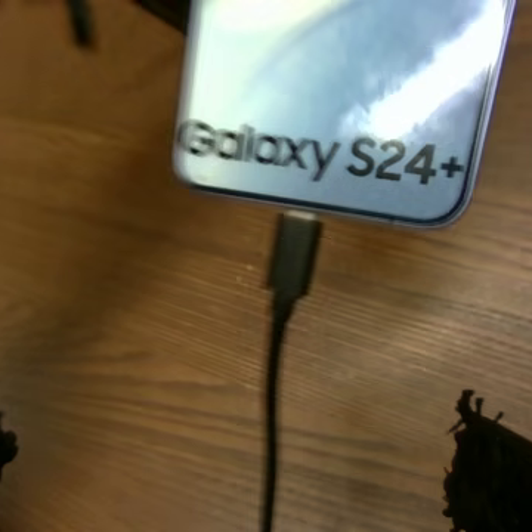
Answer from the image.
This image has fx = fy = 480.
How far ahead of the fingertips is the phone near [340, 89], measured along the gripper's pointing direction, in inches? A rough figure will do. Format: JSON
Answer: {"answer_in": 2}
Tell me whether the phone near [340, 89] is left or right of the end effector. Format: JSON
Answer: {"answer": "right"}
